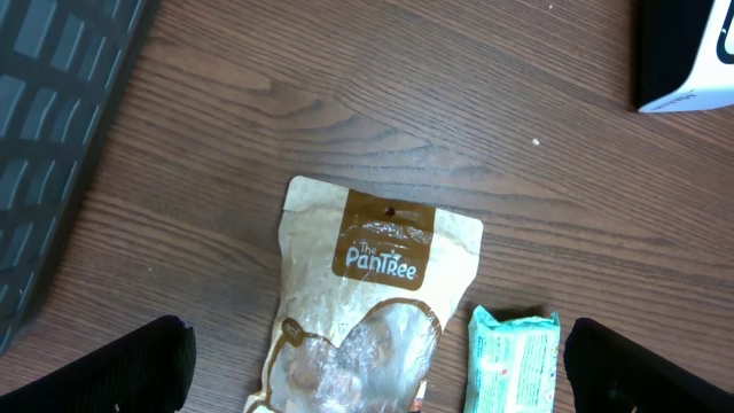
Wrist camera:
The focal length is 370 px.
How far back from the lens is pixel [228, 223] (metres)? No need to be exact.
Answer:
Maybe 0.28 m.
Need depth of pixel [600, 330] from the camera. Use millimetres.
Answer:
Roughly 84 mm.
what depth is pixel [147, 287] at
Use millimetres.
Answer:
Roughly 280 mm from the viewpoint.
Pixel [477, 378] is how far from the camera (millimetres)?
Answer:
Close to 295 mm.
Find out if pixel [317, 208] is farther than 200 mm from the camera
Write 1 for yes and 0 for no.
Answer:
1
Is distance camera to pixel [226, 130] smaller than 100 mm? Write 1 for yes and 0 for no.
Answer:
0
